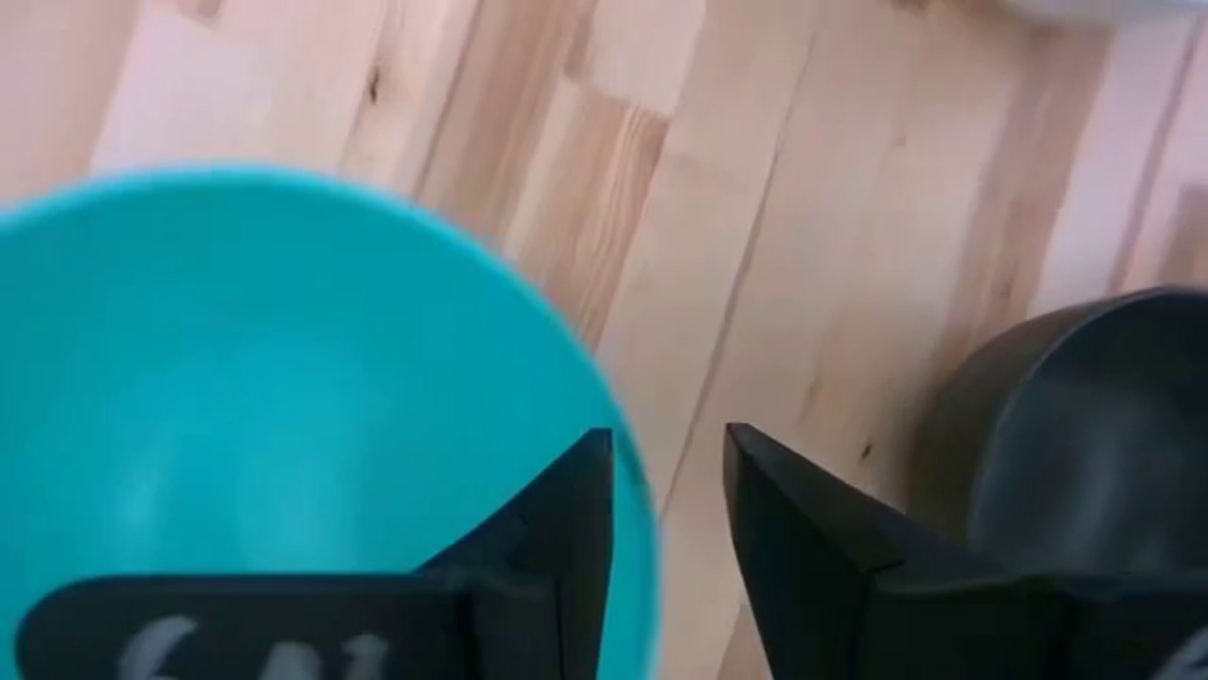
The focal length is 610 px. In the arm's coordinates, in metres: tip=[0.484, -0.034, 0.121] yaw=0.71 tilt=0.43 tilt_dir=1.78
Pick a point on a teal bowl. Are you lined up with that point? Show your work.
Teal bowl: pixel (287, 424)
Going straight down, the gripper lands at: (570, 405)
Offset right in the picture ≈ -0.090 m
Offset up in the picture ≈ -0.003 m
Picture right, in the arm's axes = (cos(yaw), sin(yaw)) = (cos(0.71), sin(0.71)) = (0.758, 0.652)
Picture up, in the arm's axes = (-sin(yaw), cos(yaw)) = (-0.652, 0.758)
Move = offset right × picture right + offset up × picture up = -0.090 × (0.758, 0.652) + (-0.003) × (-0.652, 0.758) = (-0.066, -0.061) m
New position = tip + move = (0.484, -0.034) + (-0.066, -0.061) = (0.418, -0.095) m
Length of the move = √((-0.066)² + (-0.061)²) = 0.090 m
Lined up (within 0.02 m)? 0.090 ≥ 0.02, so no
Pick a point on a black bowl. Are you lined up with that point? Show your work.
Black bowl: pixel (1063, 446)
Going straight down, the gripper lands at: (570, 405)
Offset right in the picture ≈ 0.199 m
Offset up in the picture ≈ -0.020 m
Picture right, in the arm's axes = (cos(yaw), sin(yaw)) = (cos(0.71), sin(0.71)) = (0.758, 0.652)
Picture up, in the arm's axes = (-sin(yaw), cos(yaw)) = (-0.652, 0.758)
Move = offset right × picture right + offset up × picture up = 0.199 × (0.758, 0.652) + (-0.020) × (-0.652, 0.758) = (0.164, 0.115) m
New position = tip + move = (0.484, -0.034) + (0.164, 0.115) = (0.648, 0.081) m
Length of the move = √(0.164² + 0.115²) = 0.200 m
Lined up (within 0.02 m)? 0.200 ≥ 0.02, so no
